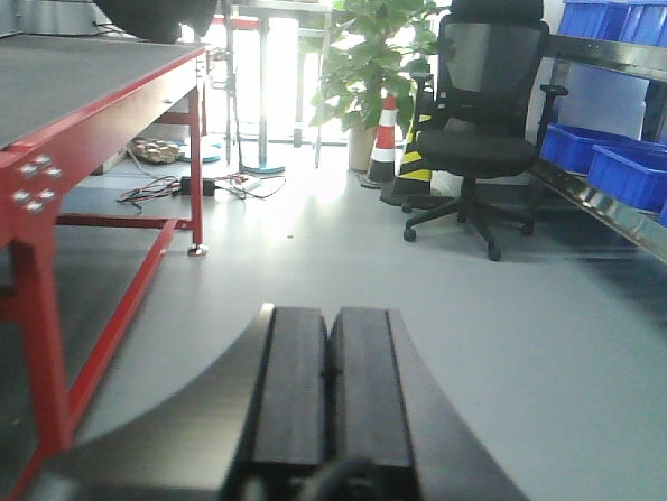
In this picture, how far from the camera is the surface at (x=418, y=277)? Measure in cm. That's 218cm.
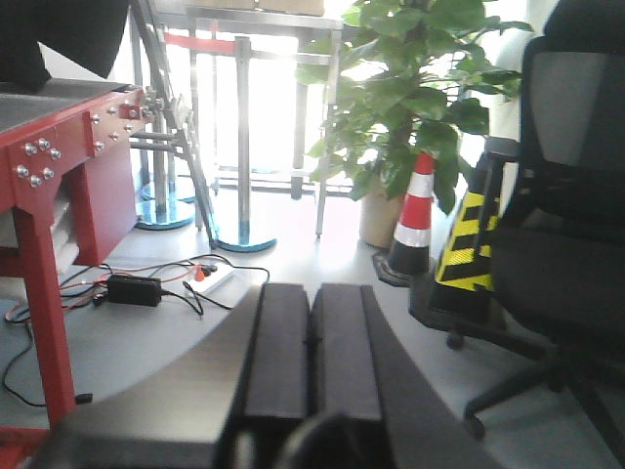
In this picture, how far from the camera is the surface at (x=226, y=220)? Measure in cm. That's 229cm.
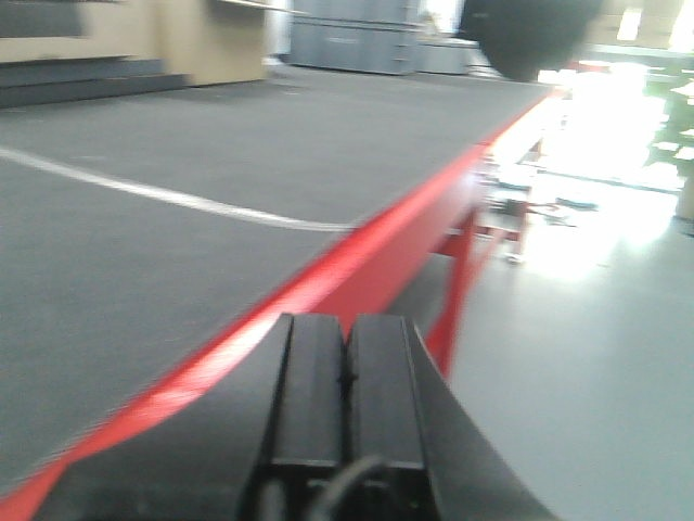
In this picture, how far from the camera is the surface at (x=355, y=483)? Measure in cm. That's 7cm.
